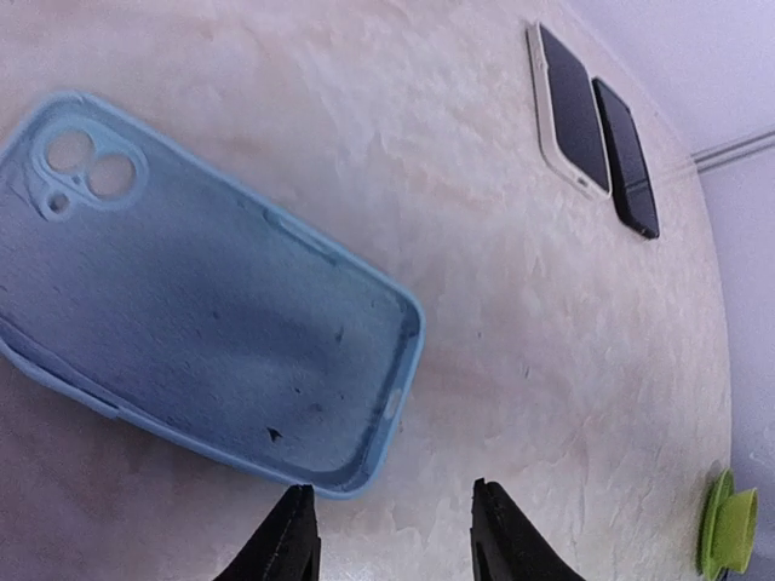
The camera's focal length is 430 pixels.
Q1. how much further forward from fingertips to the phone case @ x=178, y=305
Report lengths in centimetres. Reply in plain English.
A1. The axial distance from the jaws to the phone case @ x=178, y=305 is 4.1cm.

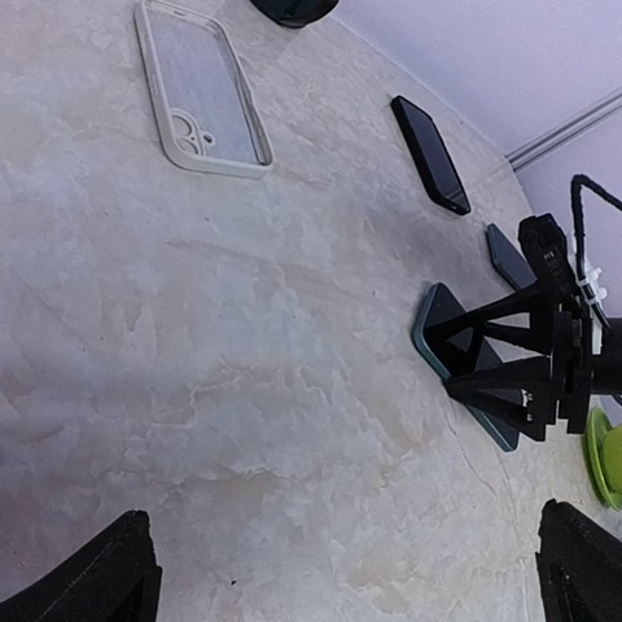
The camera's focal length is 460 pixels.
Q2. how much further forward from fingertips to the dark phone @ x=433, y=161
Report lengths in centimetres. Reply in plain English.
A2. The axial distance from the jaws to the dark phone @ x=433, y=161 is 42.6cm.

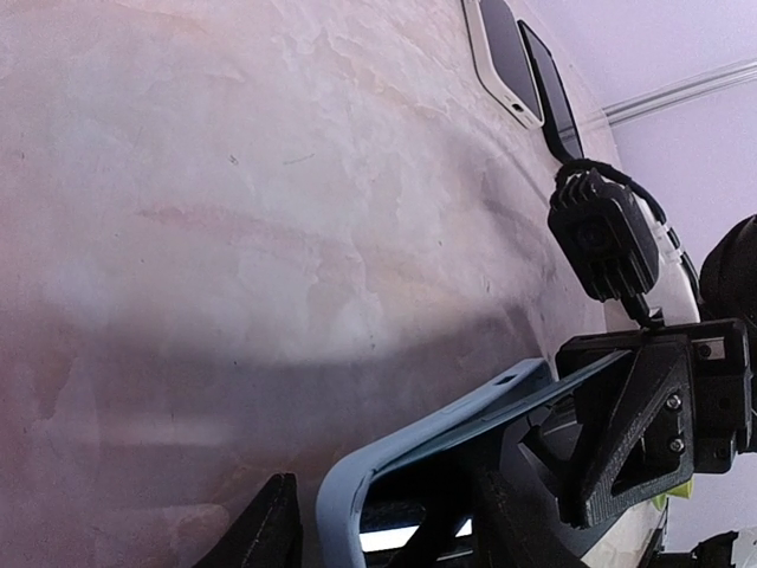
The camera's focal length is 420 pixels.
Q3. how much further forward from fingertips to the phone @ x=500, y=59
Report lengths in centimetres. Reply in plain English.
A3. The axial distance from the jaws to the phone @ x=500, y=59 is 22.2cm.

